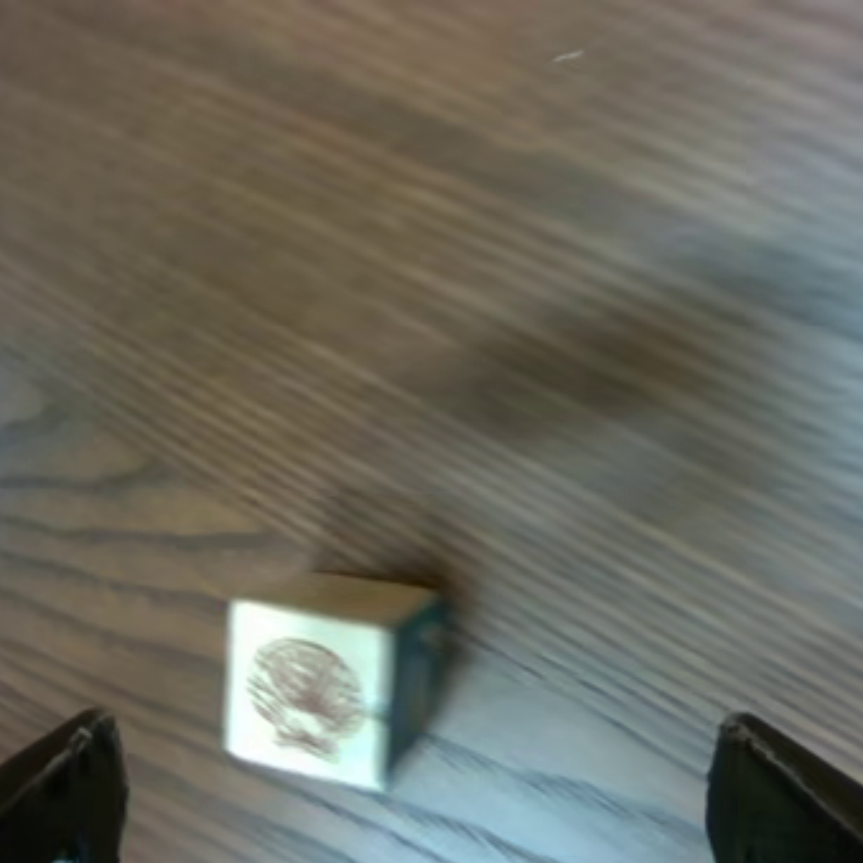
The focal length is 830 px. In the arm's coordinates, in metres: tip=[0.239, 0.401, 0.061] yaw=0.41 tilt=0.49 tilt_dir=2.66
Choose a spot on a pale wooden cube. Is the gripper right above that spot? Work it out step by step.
Pale wooden cube: pixel (332, 635)
Where the gripper would land: (527, 615)
Error right in the picture ≈ -0.029 m
Error up in the picture ≈ 0.002 m
Picture right, in the arm's axes = (cos(yaw), sin(yaw)) = (cos(0.41), sin(0.41)) = (0.917, 0.399)
Picture up, in the arm's axes = (-sin(yaw), cos(yaw)) = (-0.399, 0.917)
Move = error right * picture right + error up * picture up = -0.029 * (0.917, 0.399) + 0.002 * (-0.399, 0.917) = (-0.027, -0.010) m
New position = tip + move = (0.239, 0.401) + (-0.027, -0.010) = (0.212, 0.391) m
Distance to move = sqrt((-0.027)^2 + (-0.010)^2) = 0.029 m
Lined up (within 0.02 m)? 0.029 >= 0.02, so no
